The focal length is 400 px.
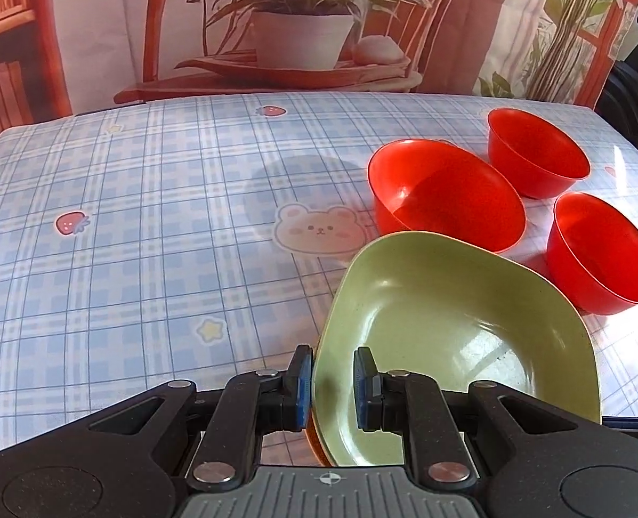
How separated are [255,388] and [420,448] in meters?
0.044

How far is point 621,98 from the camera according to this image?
0.708 m

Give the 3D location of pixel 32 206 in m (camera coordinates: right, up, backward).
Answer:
(-0.237, 0.043, -0.265)

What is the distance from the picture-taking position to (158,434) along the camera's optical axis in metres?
0.069

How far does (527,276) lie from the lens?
197 mm

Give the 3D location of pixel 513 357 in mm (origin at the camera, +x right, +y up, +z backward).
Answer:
(104, -53, -192)

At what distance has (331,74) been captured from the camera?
521 mm

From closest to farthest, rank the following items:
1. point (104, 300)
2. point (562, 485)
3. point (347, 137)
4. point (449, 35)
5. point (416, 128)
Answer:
point (562, 485)
point (104, 300)
point (347, 137)
point (416, 128)
point (449, 35)

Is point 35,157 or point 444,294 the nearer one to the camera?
point 444,294

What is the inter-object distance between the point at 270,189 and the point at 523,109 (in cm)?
41.7

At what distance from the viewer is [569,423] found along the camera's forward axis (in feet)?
0.219

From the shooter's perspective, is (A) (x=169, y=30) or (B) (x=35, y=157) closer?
(B) (x=35, y=157)

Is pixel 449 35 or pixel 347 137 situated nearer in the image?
pixel 347 137

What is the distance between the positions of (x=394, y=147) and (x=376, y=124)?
0.123m

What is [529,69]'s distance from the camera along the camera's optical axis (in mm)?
613

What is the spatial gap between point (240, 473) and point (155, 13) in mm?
495

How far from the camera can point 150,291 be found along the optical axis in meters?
0.234

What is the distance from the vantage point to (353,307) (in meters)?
0.174

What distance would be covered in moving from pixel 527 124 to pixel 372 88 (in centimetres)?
27.0

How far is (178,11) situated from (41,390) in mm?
427

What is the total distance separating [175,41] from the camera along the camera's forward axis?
1.380ft

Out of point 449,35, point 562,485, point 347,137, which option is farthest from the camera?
point 449,35

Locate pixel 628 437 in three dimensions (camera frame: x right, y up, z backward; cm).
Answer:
(6.1, -3.6, -5.5)
